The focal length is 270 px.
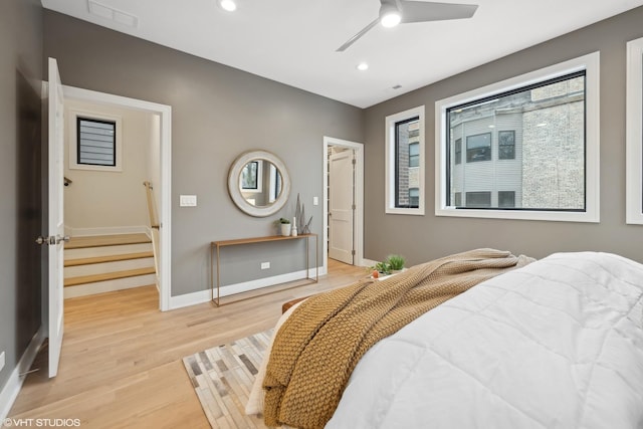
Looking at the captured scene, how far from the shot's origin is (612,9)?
2.35 m

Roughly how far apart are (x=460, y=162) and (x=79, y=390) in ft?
14.1

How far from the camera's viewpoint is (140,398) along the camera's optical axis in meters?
1.61

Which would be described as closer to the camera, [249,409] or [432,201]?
[249,409]

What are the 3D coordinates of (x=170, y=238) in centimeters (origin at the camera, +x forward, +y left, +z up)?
(293, 163, -26)

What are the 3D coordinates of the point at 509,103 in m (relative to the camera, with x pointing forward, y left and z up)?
(3.24, -2.24, 1.32)

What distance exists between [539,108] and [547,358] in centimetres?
338

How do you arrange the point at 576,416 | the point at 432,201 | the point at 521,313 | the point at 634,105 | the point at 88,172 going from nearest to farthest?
the point at 576,416, the point at 521,313, the point at 634,105, the point at 432,201, the point at 88,172

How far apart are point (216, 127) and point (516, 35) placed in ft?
10.9

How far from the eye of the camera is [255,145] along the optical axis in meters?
3.54

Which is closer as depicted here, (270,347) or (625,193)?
(270,347)

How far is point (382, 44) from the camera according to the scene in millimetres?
2852

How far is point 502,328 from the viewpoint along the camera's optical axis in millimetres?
767

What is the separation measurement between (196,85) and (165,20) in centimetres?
68

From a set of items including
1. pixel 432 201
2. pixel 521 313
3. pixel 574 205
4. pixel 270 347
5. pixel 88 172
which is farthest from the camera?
pixel 88 172

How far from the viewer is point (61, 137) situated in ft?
6.65

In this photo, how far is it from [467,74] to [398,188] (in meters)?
1.79

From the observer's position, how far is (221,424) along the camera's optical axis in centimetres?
142

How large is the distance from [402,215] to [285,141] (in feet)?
6.84

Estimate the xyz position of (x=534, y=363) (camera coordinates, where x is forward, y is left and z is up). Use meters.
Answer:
(0.63, -0.50, -0.35)

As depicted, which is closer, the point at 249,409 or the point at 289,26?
the point at 249,409

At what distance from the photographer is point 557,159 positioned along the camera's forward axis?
289 centimetres

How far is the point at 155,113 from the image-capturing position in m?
2.87
